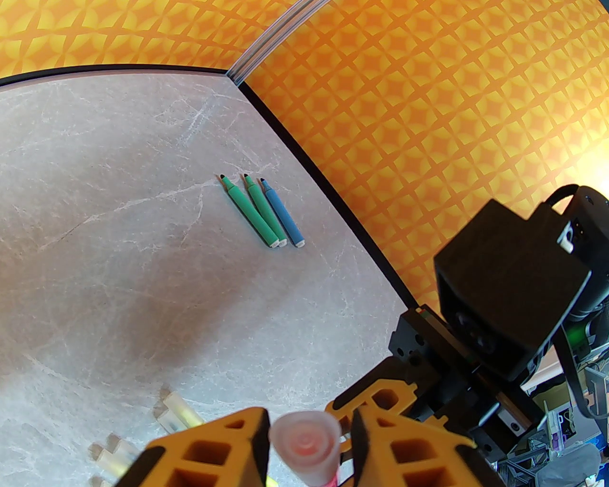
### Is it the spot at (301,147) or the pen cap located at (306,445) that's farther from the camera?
The spot at (301,147)

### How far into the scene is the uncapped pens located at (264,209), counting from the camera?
About 44.2 cm

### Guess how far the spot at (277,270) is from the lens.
About 41.2 cm

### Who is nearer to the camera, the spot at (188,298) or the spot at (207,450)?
The spot at (207,450)

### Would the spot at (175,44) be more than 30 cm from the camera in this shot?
Yes

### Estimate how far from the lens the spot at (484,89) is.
About 51.4 cm

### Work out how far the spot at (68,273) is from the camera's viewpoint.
About 20.9 cm

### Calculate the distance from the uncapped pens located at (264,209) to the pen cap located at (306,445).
About 38.0 cm

